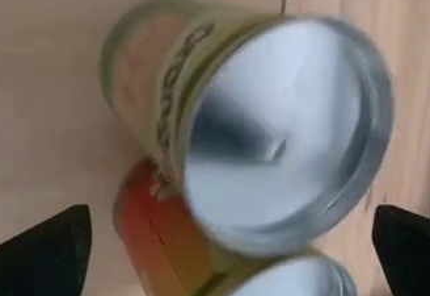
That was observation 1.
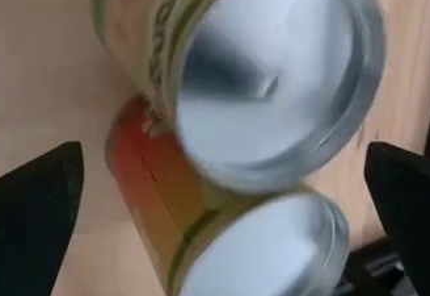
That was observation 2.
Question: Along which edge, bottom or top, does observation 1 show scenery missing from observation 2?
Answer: top

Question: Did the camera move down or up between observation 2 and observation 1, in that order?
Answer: up

